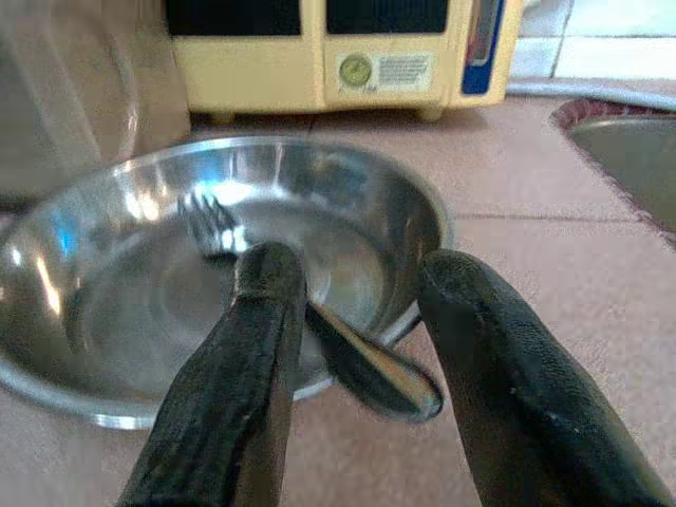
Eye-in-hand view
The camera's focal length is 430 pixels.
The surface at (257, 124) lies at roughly 31 centimetres from the camera.
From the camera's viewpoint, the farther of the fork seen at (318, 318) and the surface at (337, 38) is the surface at (337, 38).
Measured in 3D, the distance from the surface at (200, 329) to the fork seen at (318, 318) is 7 centimetres.
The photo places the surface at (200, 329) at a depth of 16 centimetres.
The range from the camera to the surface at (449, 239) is 15 centimetres.
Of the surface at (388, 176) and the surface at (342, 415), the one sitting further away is the surface at (388, 176).
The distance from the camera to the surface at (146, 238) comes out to 19 centimetres.
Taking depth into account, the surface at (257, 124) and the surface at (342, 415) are 23 centimetres apart.
